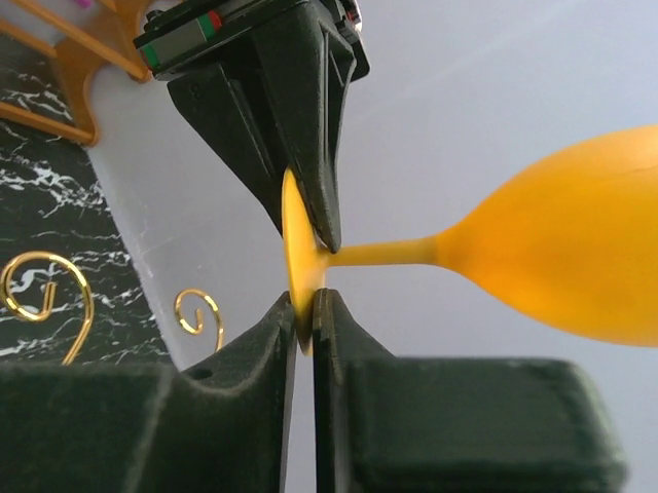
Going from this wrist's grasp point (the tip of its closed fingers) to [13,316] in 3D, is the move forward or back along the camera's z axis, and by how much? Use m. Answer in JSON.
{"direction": "forward", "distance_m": 0.295}

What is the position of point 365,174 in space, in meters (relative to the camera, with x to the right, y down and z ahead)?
(0.051, -0.109, 0.579)

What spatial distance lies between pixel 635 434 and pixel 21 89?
965mm

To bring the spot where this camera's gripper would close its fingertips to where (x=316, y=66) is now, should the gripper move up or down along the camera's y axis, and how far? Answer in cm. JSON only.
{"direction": "up", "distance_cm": 7.5}

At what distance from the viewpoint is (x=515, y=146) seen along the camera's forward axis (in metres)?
0.528

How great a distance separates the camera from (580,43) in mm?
504

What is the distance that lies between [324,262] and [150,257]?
58.5 centimetres

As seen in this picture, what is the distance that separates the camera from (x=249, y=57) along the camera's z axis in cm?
13.6

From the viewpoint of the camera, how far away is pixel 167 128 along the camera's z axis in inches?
25.58

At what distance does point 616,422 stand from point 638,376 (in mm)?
66

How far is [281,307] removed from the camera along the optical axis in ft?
0.400

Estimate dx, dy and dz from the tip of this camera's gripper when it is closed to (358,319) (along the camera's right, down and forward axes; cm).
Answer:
(5.0, 8.5, 44.1)

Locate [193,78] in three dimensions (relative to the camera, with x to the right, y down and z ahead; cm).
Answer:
(-4.6, -5.9, 13.7)

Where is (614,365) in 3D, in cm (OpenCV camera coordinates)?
(36.4, 14.7, 51.1)

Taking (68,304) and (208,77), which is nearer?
(208,77)

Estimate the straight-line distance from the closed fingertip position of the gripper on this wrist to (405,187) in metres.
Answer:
0.445

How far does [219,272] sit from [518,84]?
0.503 m

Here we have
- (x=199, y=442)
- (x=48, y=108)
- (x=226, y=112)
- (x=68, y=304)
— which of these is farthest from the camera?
(x=48, y=108)

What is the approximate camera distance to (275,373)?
0.294ft

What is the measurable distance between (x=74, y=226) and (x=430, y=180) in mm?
507

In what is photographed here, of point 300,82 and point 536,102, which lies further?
point 536,102

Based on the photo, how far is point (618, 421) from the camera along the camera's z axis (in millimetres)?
510

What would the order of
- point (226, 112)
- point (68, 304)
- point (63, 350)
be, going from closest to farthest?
point (226, 112) → point (63, 350) → point (68, 304)

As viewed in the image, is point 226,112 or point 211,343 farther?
point 211,343

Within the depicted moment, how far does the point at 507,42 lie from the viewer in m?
0.525

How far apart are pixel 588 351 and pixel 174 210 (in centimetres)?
63.3

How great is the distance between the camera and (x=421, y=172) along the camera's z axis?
0.561 meters
